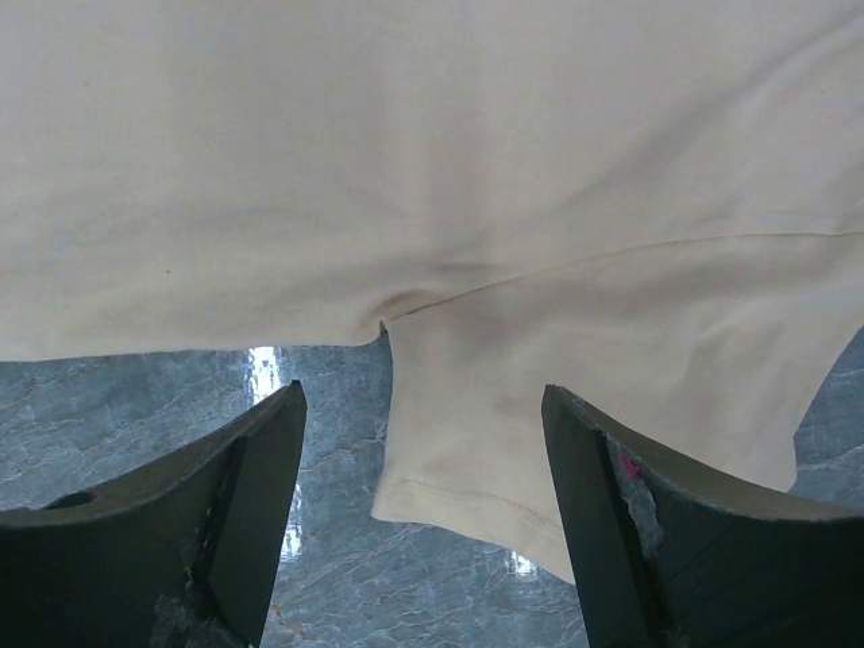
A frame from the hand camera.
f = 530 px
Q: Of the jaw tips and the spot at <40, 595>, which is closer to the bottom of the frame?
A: The spot at <40, 595>
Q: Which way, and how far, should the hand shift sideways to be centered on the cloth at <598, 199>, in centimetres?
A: 7.6 centimetres to the right
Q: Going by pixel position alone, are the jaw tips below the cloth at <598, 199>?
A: Yes
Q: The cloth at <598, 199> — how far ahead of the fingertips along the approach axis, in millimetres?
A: Roughly 108 millimetres
